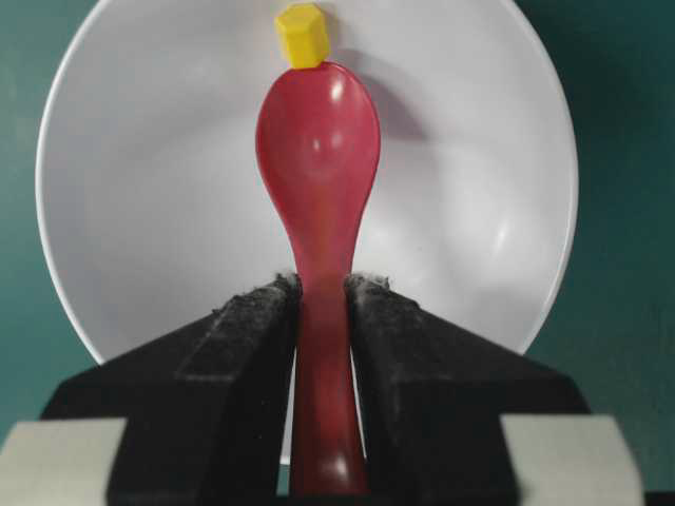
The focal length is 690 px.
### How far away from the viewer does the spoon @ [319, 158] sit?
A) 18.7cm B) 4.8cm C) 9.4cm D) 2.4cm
A)

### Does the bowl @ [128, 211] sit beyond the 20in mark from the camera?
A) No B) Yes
A)

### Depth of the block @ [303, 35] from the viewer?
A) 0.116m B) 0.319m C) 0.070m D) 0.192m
D)

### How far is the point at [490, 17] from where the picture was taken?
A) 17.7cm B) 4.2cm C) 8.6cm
A)

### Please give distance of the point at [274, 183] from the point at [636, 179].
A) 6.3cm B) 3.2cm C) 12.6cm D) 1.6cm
C)

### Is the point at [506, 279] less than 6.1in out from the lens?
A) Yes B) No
B)

